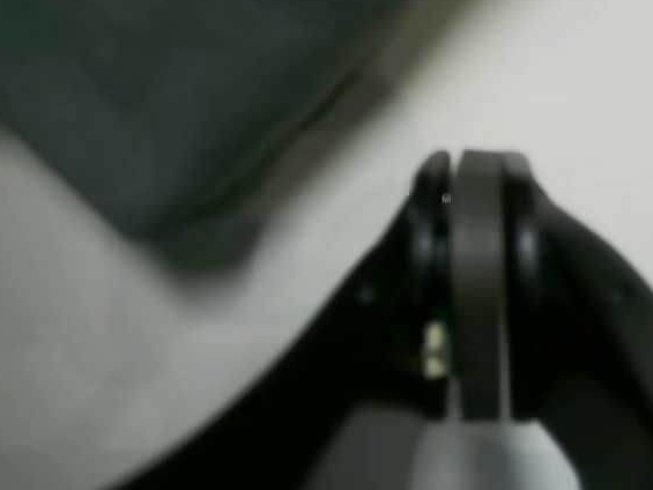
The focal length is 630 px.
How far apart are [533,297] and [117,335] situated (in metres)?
0.119

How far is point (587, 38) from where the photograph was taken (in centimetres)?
12.0

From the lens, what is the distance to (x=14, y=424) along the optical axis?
7.56 inches

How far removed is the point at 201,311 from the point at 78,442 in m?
0.055

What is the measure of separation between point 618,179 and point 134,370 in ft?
0.421

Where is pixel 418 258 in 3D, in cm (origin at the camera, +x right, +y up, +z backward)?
(1.4, -0.2, -9.2)

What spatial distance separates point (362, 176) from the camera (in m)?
0.143

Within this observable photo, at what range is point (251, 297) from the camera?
161 mm

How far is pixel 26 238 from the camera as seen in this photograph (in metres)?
0.170

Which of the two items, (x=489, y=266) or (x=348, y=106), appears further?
(x=348, y=106)

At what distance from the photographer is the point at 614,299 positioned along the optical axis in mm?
73

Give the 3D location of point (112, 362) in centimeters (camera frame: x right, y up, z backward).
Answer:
(-5.1, -2.9, -17.8)

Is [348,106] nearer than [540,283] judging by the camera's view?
No

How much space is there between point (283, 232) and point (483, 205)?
0.069 metres

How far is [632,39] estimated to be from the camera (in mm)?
118

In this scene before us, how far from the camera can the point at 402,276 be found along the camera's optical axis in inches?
3.44

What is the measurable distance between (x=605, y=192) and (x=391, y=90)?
5.1 cm

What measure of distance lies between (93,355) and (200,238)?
0.147 feet

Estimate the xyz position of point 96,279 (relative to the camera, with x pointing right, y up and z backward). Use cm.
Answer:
(-5.3, -0.8, -17.0)

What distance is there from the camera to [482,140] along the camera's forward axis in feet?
0.436
